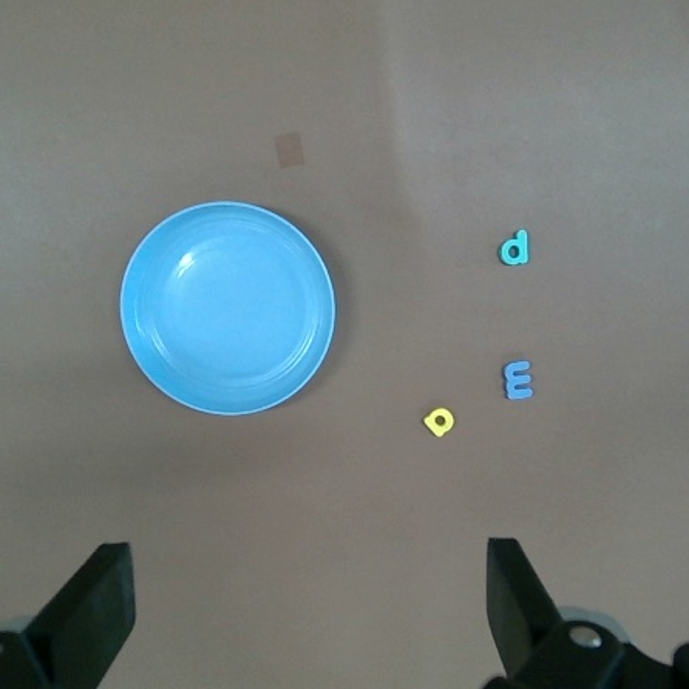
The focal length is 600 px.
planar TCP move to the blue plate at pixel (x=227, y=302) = left by 10.8 centimetres, up by 4.8 centimetres
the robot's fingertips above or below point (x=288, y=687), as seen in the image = above
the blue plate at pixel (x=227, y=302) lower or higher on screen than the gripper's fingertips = higher
